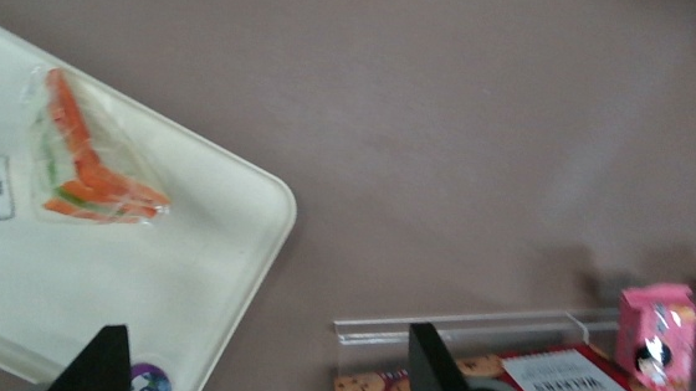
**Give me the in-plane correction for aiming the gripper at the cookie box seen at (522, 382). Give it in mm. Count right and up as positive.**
186, -153

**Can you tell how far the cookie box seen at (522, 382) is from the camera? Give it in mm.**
385

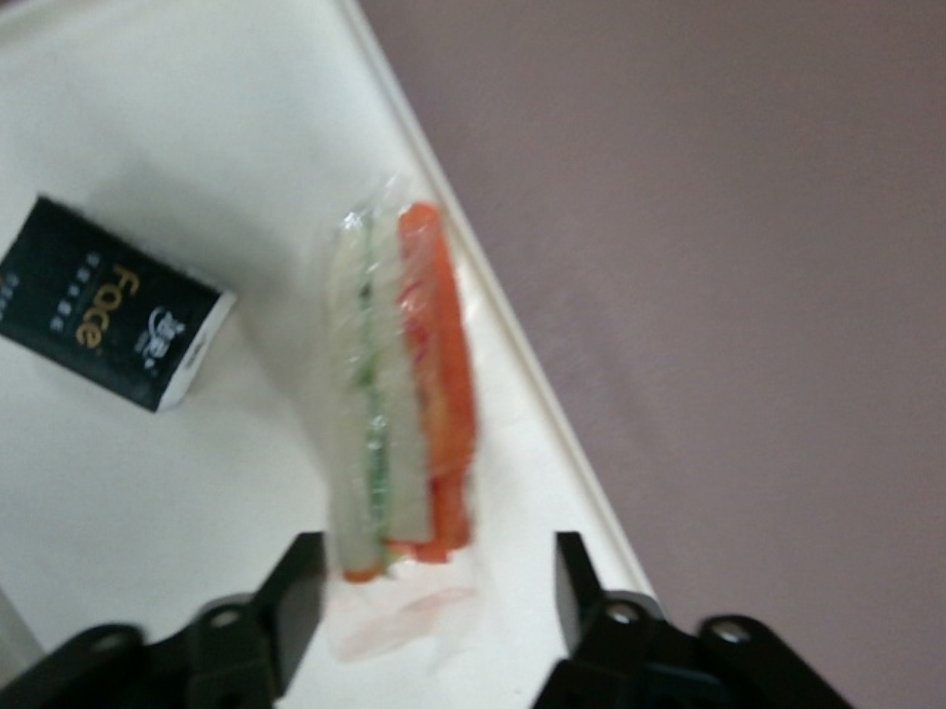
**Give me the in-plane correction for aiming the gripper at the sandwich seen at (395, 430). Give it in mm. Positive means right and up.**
-15, 29

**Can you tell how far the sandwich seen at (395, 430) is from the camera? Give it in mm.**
168

